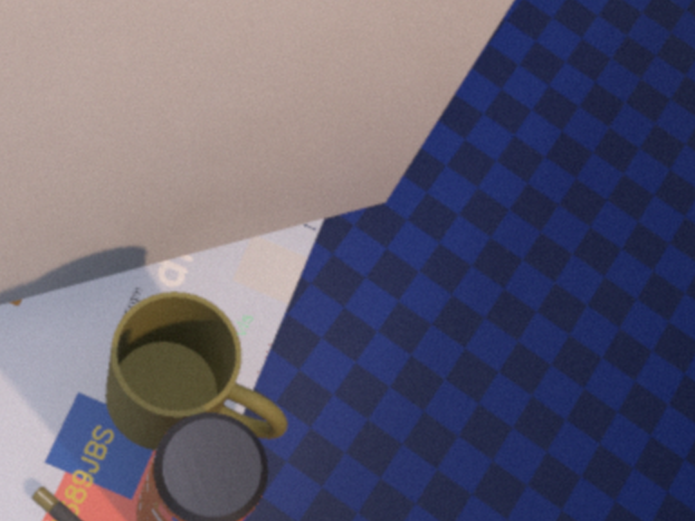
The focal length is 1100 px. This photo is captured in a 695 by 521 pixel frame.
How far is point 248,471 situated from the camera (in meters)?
0.495

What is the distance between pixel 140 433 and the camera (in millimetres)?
595

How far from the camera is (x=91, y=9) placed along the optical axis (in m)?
0.399

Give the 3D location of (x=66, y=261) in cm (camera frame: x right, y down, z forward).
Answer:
(-15.8, 0.0, 60.9)

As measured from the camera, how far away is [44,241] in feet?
1.878

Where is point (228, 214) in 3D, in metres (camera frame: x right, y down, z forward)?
(-0.069, -0.027, 0.636)

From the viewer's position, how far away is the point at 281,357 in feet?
2.174

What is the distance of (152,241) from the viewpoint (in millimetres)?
630

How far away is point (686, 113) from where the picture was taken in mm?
805

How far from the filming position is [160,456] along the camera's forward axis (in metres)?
0.490

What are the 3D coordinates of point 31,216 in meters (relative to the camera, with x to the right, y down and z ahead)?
(-0.156, -0.022, 0.538)

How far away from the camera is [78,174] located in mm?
516
